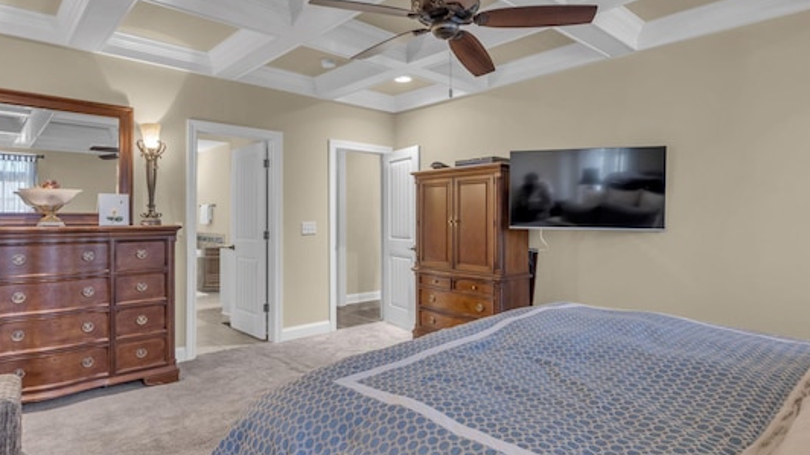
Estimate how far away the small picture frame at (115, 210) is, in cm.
372.6
